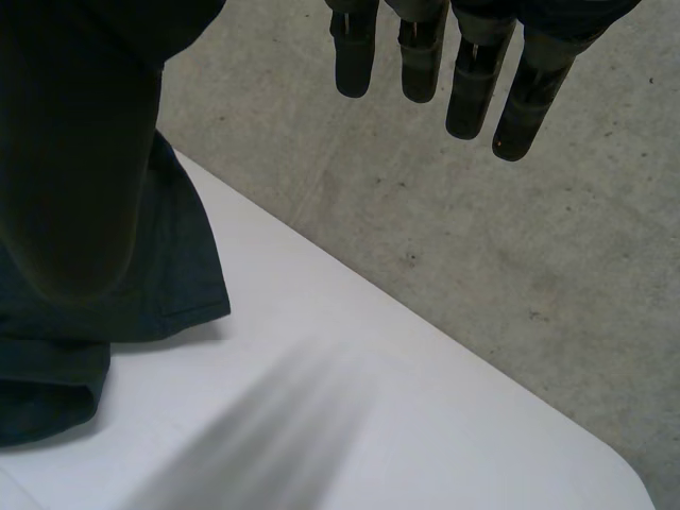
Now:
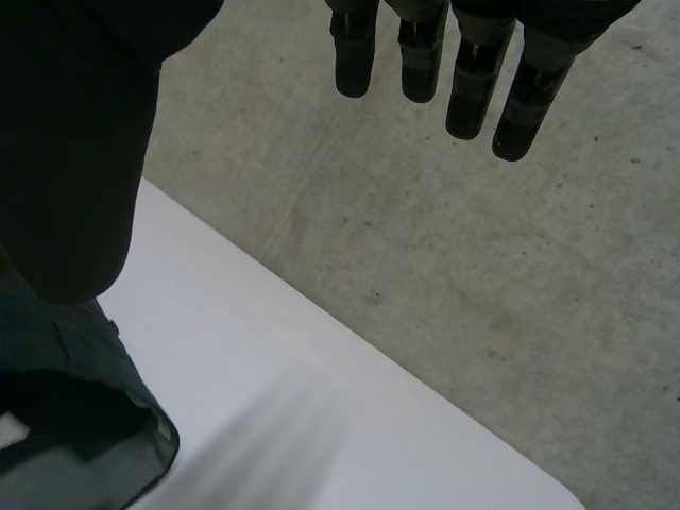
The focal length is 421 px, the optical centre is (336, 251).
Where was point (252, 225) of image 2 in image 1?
[282, 191]
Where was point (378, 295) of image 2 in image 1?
[414, 258]
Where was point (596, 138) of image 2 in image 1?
[651, 80]
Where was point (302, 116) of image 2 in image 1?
[331, 74]
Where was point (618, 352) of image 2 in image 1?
[672, 309]
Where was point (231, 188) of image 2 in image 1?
[259, 154]
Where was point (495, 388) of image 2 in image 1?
[537, 349]
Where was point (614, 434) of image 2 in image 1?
[665, 394]
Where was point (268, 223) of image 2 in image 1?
[299, 188]
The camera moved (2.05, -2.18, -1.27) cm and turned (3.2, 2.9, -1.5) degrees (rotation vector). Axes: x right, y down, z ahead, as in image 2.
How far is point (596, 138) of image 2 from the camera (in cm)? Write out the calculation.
In image 1: (651, 80)
Lens distortion: small
Without the rotation = (651, 80) rotated by (-3.2, -2.9, 1.5) degrees = (617, 120)
Parallax in x = 617 - 596 = 21 px
Pixels from centre = 617 - 336 = 281 px
Depth = (focal length × move right - pixels from centre × move ahead) / parallax = (421 × 2.05 - 281 × (-1.27)) / 21 = (863.05 - (-356.87)) / 21 = 1219.92 / 21 = 58.1 cm
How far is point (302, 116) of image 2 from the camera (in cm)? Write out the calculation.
In image 1: (331, 74)
Lens distortion: small
Without the rotation = (331, 74) rotated by (-3.2, -2.9, 1.5) degrees = (314, 100)
Parallax in y = 100 - 116 = -16 px
Pixels from centre = 100 - 251 = -151 px
Depth = (focal length × move down - pixels from centre × move ahead) / parallax = (421 × (-2.18) - (-151) × (-1.27)) / (-16) = (-917.78 - 191.77) / (-16) = -1109.55 / (-16) = 69.3 cm
